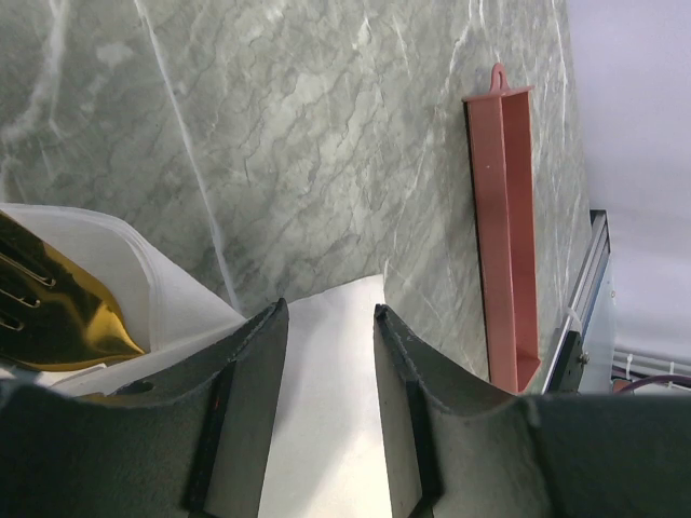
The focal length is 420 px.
1. Say whether the arm needs to shift left or right to align with the gold fork.
Left
2. Do I correct left or right to get aligned with the long reddish-brown tray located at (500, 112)?
Right
3. If we only count the gripper's forward direction, how far is the long reddish-brown tray from the fingertips? No need to be exact.
Around 13 cm
